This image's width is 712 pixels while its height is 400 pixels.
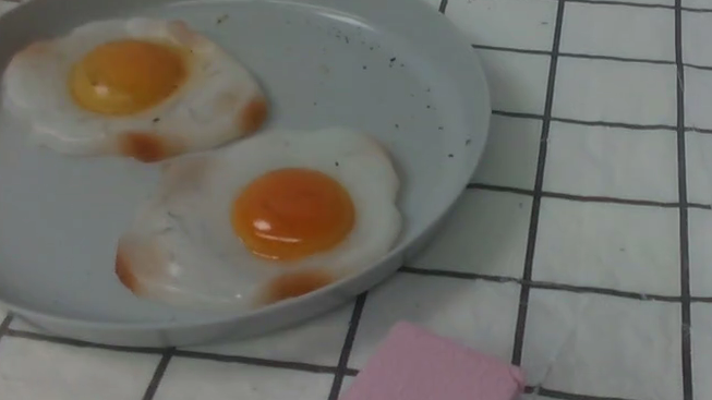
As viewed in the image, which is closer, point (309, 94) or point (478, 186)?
point (478, 186)

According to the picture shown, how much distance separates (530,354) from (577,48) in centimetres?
15.2

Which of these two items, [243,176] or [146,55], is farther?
[146,55]

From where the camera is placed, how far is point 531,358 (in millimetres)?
272

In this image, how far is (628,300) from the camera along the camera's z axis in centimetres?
28.5

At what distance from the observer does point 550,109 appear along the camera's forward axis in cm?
35.2

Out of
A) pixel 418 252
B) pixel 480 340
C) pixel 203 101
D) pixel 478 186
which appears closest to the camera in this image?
pixel 480 340

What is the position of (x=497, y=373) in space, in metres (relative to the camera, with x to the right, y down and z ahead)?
(0.033, 0.041, 0.229)

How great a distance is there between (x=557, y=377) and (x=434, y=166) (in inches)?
3.63

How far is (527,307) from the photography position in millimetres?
286

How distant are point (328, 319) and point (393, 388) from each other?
63 mm

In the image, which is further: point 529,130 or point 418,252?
point 529,130

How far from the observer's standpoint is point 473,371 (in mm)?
230

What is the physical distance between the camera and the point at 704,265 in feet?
0.958

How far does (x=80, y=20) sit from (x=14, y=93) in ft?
0.150

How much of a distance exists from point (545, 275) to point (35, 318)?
5.56 inches

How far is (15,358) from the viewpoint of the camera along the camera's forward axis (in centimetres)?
28.7

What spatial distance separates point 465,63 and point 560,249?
85 millimetres

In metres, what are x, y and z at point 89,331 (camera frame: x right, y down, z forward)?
(-0.069, 0.035, 0.274)

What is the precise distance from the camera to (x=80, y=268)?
1.009 ft

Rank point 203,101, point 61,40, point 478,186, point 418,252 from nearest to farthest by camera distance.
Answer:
point 418,252 < point 478,186 < point 203,101 < point 61,40

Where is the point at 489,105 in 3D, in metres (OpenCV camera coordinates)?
(0.044, -0.032, 0.329)

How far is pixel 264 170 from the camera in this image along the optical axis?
0.323 m
